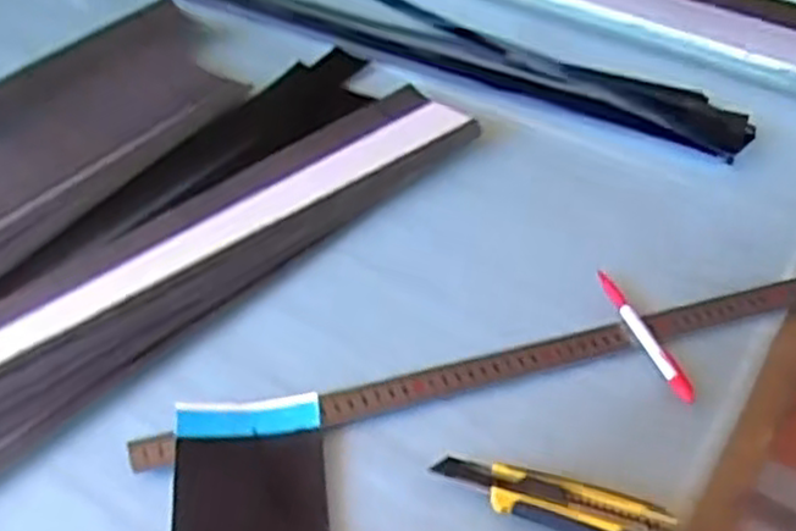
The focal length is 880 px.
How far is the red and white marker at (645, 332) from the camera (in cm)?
65.0
